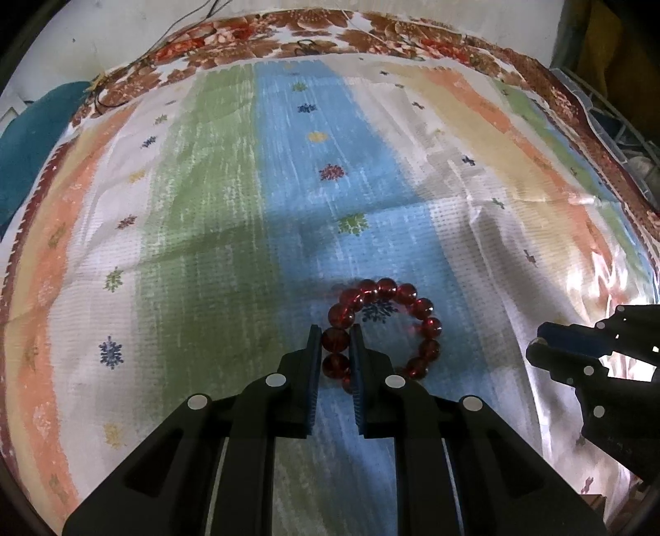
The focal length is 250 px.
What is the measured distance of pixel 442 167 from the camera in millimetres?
207

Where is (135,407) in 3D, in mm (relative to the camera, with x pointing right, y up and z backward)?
(-124, -84, -105)

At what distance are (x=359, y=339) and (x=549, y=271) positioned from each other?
0.625 ft

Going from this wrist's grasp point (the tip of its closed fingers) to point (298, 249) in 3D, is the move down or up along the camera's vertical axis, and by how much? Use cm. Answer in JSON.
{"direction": "up", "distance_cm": 4.9}

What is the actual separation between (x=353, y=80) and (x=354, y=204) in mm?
250

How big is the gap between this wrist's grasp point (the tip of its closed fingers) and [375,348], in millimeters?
27

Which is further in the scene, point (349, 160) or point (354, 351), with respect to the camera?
point (349, 160)

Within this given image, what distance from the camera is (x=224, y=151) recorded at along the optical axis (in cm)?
20.6

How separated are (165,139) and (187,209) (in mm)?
134

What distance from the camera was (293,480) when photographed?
0.327 ft

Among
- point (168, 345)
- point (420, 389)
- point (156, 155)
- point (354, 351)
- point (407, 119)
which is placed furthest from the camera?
point (407, 119)

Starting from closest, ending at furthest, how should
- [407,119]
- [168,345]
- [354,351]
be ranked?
1. [354,351]
2. [168,345]
3. [407,119]

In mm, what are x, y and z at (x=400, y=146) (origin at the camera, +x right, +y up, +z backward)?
(64, 121, -218)

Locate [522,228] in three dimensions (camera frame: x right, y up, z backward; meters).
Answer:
(0.170, 0.040, -0.182)

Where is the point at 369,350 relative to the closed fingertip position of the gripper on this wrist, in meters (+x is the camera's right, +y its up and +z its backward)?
(0.014, 0.003, 0.033)

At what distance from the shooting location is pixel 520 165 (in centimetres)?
23.1

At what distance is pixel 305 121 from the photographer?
9.13 inches

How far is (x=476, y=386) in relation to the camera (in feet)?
0.420

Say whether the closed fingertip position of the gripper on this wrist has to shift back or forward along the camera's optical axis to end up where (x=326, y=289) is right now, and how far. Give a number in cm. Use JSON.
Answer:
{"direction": "forward", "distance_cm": 2.2}

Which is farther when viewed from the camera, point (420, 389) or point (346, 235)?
point (346, 235)

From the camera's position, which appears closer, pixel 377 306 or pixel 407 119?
pixel 377 306

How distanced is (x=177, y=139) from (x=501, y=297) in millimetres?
342

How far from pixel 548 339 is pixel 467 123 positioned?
0.284 m

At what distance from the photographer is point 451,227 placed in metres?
0.175

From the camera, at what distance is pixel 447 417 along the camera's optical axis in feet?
0.210

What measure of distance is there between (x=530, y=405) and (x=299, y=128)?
31.1 centimetres

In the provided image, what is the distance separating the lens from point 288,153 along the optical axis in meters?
0.206
